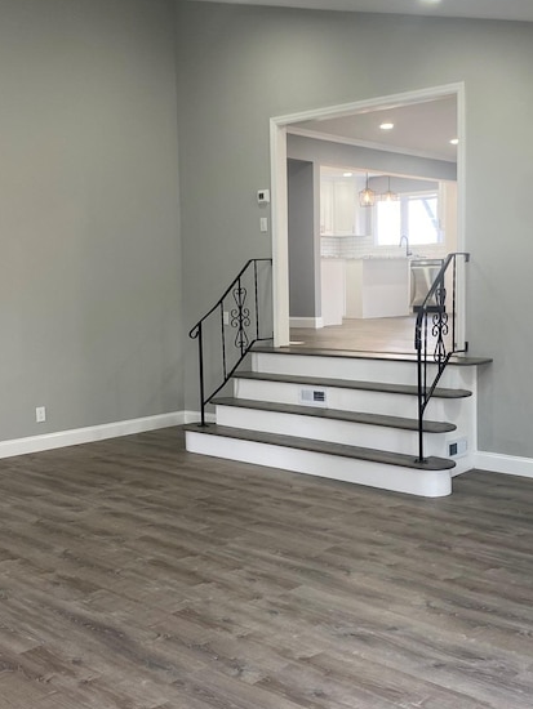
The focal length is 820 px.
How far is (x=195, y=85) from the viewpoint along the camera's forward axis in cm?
710

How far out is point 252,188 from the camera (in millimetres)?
6792

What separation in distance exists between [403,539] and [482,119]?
9.32 ft

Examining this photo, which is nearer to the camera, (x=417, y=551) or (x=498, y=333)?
(x=417, y=551)

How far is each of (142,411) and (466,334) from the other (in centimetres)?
298

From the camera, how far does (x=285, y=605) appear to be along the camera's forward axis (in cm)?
330

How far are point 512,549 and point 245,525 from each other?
4.47 ft

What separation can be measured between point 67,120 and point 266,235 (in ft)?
5.92

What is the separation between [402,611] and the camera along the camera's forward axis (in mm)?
3210

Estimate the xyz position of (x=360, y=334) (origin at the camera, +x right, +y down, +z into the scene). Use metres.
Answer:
(1.05, -0.22, 9.10)

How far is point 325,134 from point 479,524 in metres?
6.21

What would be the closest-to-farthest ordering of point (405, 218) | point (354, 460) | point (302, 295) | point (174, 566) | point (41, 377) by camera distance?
1. point (174, 566)
2. point (354, 460)
3. point (41, 377)
4. point (302, 295)
5. point (405, 218)

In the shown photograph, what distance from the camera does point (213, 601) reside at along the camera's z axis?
3.35 m

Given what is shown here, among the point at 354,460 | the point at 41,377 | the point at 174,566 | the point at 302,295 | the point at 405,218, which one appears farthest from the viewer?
the point at 405,218

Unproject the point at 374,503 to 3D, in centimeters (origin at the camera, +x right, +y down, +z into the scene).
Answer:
(62, 85, 472)

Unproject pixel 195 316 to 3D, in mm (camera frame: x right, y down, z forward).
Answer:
(-630, -340, 7322)

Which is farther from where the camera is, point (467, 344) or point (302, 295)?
point (302, 295)

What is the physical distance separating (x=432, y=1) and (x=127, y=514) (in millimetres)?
3484

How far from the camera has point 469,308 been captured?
5480 mm

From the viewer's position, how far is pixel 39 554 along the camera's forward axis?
13.1ft

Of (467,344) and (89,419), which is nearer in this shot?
(467,344)

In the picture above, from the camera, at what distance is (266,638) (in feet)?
9.82

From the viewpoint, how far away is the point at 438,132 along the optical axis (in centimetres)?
969
